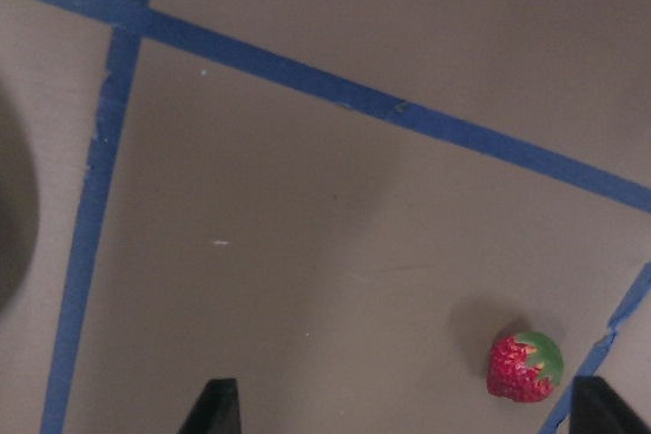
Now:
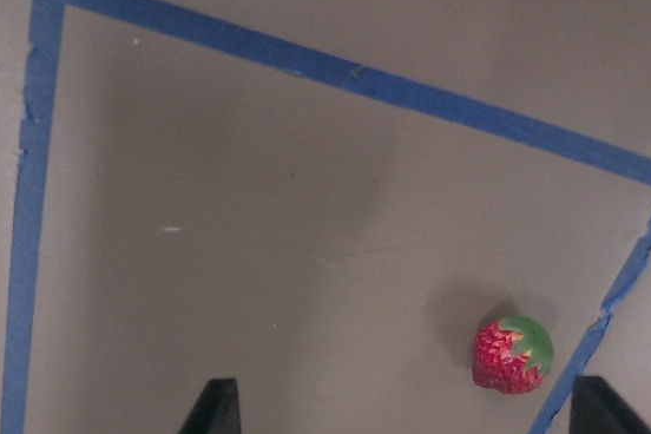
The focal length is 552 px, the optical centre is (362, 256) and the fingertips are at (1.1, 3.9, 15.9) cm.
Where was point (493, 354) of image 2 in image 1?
[508, 364]
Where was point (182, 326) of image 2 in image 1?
[221, 332]
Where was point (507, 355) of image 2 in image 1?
[522, 366]
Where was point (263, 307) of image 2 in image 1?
[298, 316]
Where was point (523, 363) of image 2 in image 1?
[535, 374]
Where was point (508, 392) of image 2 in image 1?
[520, 400]
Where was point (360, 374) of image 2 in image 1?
[381, 380]
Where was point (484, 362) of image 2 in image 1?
[499, 372]
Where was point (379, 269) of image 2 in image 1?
[407, 285]
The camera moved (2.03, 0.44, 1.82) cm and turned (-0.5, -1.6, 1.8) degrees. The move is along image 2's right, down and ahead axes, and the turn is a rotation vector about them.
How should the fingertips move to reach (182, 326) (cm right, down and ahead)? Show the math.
In image 1: (221, 332)
Lens distortion: small
Corrected for the turn = (221, 332) rotated by (0.5, 1.6, -1.8) degrees = (240, 331)
Parallax in x = 240 − 182 = 58 px
Pixels from centre = 240 − 362 = -122 px
Depth = (focal length × move right − pixels from centre × move ahead) ÷ parallax = (552 × 2.03 − (-122) × 1.82) ÷ 58 = (1120.56 − (-222.04)) ÷ 58 = 1342.6 ÷ 58 = 23.1 cm
Right of the camera = (x − centre x) × depth ÷ focal length = (182 − 362) × 23.1 ÷ 552 = -7.5 cm
Down from the camera = (y − centre y) × depth ÷ focal length = (326 − 256) × 23.1 ÷ 552 = 2.9 cm
Offset = (right, down, depth) − fingertips = (-7.5, 2.9, 23.1) − (1.1, 3.9, 15.9) = (-8.6, -1.0, 7.2) cm
Between the fingers? no
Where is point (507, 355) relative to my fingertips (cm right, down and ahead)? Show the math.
In image 1: (522, 366)
Lens distortion: small
Corrected for the turn = (522, 366) rotated by (0.5, 1.6, -1.8) degrees = (542, 357)
Parallax in x = 542 − 507 = 35 px
Pixels from centre = 542 − 362 = 180 px
Depth = (focal length × move right − pixels from centre × move ahead) ÷ parallax = (552 × 2.03 − 180 × 1.82) ÷ 35 = (1120.56 − 327.6) ÷ 35 = 792.96 ÷ 35 = 22.7 cm
Right of the camera = (x − centre x) × depth ÷ focal length = (507 − 362) × 22.7 ÷ 552 = 6.0 cm
Down from the camera = (y − centre y) × depth ÷ focal length = (355 − 256) × 22.7 ÷ 552 = 4.1 cm
Offset = (right, down, depth) − fingertips = (6.0, 4.1, 22.7) − (1.1, 3.9, 15.9) = (4.9, 0.2, 6.8) cm
Between the fingers? no
